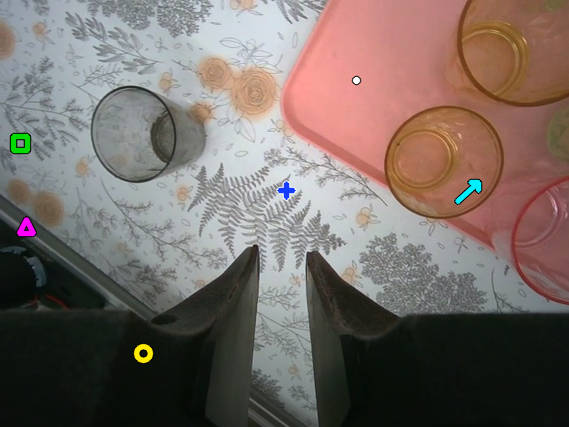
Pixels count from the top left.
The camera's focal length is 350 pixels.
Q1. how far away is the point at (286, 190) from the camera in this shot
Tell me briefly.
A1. Estimated at 33.2 centimetres.

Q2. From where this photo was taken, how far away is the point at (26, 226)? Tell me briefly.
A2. The point at (26, 226) sits about 39.5 centimetres away.

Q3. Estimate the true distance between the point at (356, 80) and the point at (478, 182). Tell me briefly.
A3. It's about 13.6 centimetres.

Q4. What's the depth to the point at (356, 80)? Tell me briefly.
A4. 30.1 centimetres.

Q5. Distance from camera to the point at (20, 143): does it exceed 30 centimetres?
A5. Yep.

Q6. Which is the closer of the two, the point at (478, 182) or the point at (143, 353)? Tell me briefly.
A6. That would be the point at (143, 353).

